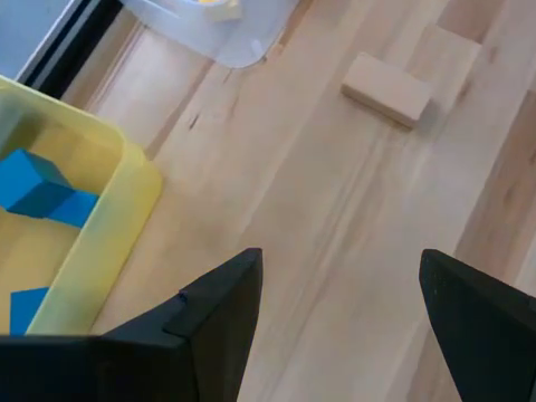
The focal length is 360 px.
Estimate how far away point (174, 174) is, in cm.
26.6
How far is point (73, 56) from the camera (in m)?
0.279
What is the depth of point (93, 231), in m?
0.200
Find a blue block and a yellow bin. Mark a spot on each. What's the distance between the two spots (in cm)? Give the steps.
Blue block: pixel (73, 212), depth: about 24.9 cm
Yellow bin: pixel (20, 252), depth: about 25.9 cm
Difference in the image plane: about 5.4 cm
Depth difference = 25.9 - 24.9 = 1.0 cm
Straight-line distance = sqrt(difference in the image plane^2 + depth difference^2) = sqrt(5.4^2 + 1.0^2) = 5.5 cm
